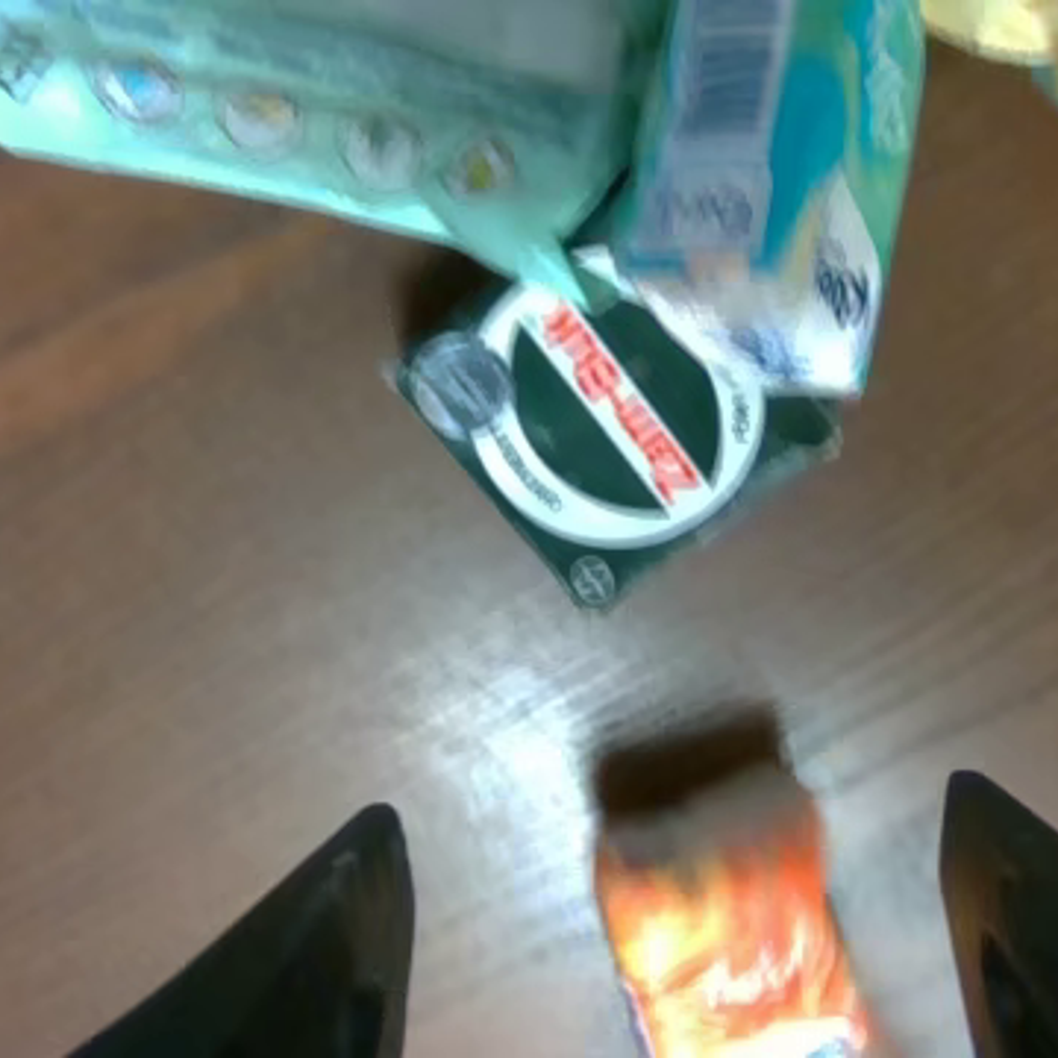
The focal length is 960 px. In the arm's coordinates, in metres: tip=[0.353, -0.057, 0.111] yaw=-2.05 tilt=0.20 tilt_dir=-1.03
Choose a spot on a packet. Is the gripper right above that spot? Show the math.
Packet: at (777, 142)
Going straight down, the gripper lands at: (596, 573)
Offset right in the picture ≈ 0.023 m
Offset up in the picture ≈ 0.075 m
Picture right, in the arm's axes = (cos(yaw), sin(yaw)) = (cos(-2.05), sin(-2.05)) = (-0.461, -0.887)
Picture up, in the arm's axes = (-sin(yaw), cos(yaw)) = (0.887, -0.461)
Move = offset right × picture right + offset up × picture up = 0.023 × (-0.461, -0.887) + 0.075 × (0.887, -0.461) = (0.056, -0.055) m
Goal = tip + move = (0.353, -0.057) + (0.056, -0.055) = (0.409, -0.112) m
Length of the move = √(0.056² + (-0.055)²) = 0.078 m
Lined up (within 0.02 m)? 0.078 ≥ 0.02, so no
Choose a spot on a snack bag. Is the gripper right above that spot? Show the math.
Snack bag: at (709, 871)
Going straight down, the gripper lands at: (596, 573)
Offset right in the picture ≈ 0.026 m
Offset up in the picture ≈ -0.077 m
Picture right, in the arm's axes = (cos(yaw), sin(yaw)) = (cos(-2.05), sin(-2.05)) = (-0.461, -0.887)
Picture up, in the arm's axes = (-sin(yaw), cos(yaw)) = (0.887, -0.461)
Move = offset right × picture right + offset up × picture up = 0.026 × (-0.461, -0.887) + (-0.077) × (0.887, -0.461) = (-0.080, 0.012) m
Goal = tip + move = (0.353, -0.057) + (-0.080, 0.012) = (0.273, -0.045) m
Length of the move = √((-0.080)² + 0.012²) = 0.081 m
Lined up (within 0.02 m)? 0.081 ≥ 0.02, so no
